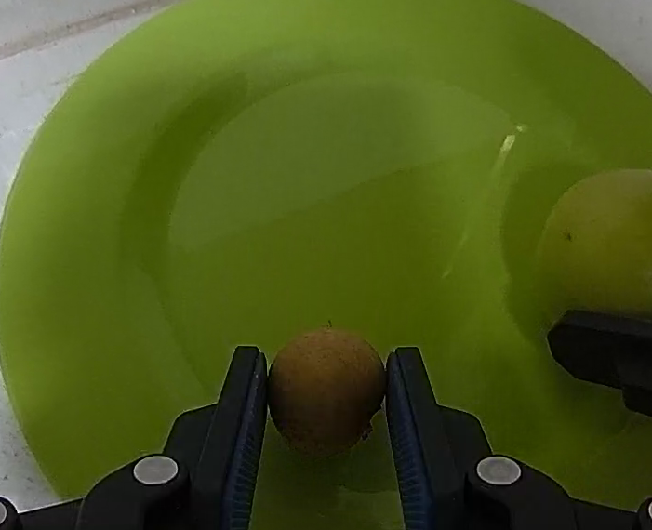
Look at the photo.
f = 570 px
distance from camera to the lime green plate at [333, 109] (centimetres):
18.1
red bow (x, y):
can't see any red bow
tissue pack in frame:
NO
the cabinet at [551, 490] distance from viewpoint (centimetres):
not found
